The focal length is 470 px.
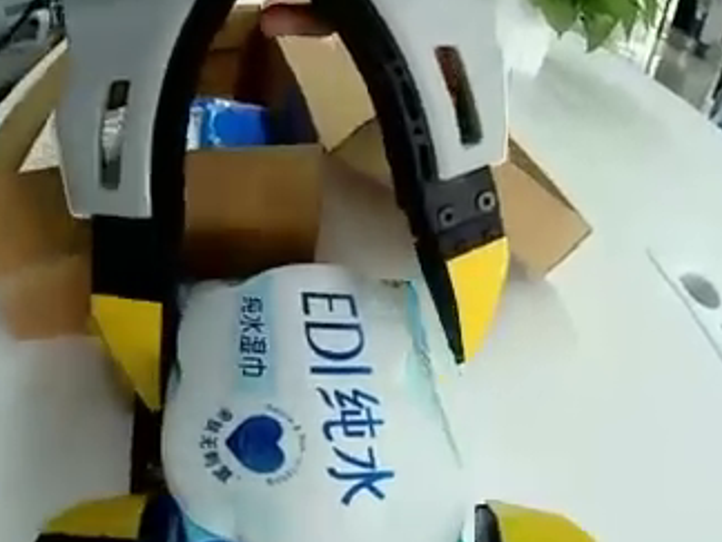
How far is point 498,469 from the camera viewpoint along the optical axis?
17.9cm

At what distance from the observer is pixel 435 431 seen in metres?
0.119

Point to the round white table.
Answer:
(631, 447)

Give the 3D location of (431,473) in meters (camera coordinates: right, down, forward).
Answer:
(0.018, 0.049, 0.106)

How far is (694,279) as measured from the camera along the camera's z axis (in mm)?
304

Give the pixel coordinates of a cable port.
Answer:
(698, 293)

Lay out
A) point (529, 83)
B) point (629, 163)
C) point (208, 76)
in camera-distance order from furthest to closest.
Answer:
point (529, 83), point (629, 163), point (208, 76)

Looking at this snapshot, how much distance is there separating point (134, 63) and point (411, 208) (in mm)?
79

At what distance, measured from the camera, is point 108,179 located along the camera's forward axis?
0.102 m

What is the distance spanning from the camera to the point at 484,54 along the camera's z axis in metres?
0.105

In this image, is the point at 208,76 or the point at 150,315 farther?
the point at 208,76

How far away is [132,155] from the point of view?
0.100m

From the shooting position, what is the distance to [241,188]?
0.170 meters

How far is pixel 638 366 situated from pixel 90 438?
0.912ft

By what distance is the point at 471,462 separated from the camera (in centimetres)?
18.0

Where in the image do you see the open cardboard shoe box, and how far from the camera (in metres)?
(16,237), 0.151 metres

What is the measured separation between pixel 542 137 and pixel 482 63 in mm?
381

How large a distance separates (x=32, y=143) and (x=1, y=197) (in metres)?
0.095

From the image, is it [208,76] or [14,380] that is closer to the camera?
[14,380]

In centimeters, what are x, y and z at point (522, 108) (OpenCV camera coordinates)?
(18.9, -18.7, 50.0)
